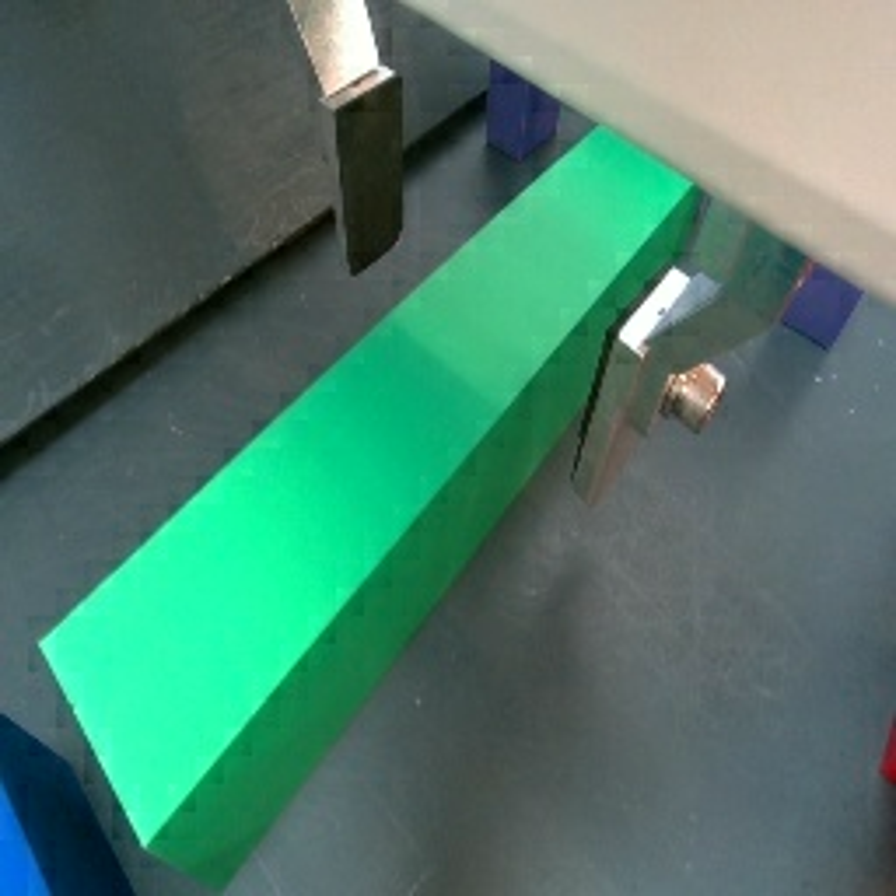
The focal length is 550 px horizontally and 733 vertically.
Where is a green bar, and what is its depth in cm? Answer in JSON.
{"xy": [211, 673], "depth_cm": 9.4}
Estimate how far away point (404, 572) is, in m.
0.116
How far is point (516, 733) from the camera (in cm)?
12.6
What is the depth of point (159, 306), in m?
0.176
